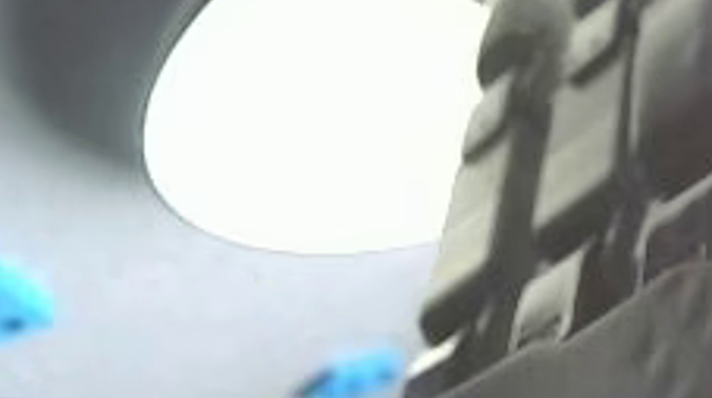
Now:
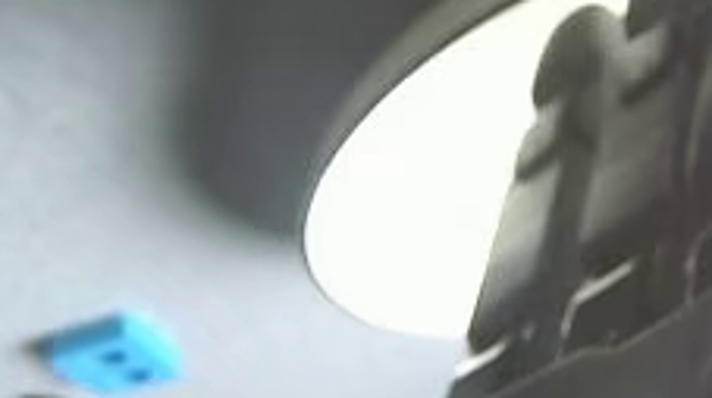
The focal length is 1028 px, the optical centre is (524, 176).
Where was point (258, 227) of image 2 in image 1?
[115, 161]
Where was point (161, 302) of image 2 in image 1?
[25, 245]
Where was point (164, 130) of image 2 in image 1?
out of view
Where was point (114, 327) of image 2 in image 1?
out of view
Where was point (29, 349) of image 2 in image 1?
out of view
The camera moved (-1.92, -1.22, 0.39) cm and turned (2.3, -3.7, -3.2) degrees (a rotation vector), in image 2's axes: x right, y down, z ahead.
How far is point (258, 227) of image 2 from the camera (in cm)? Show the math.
Match in image 1: (115, 161)
Lens distortion: small
With the camera's turn undone = (115, 161) rotated by (-2.3, 3.7, 3.2) degrees = (190, 182)
Parallax in x = 190 - 258 = -68 px
Pixels from centre = 190 - 524 = -334 px
Depth = (focal length * move right - pixels from centre * move ahead) / parallax = (1028 * (-1.92) - (-334) * 0.39) / (-68) = (-1973.76 - (-130.26)) / (-68) = -1843.5 / (-68) = 27.1 cm
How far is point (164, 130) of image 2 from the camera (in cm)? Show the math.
Match in image 1: out of view, so can't triangulate
Depth by eye: about 22.6 cm
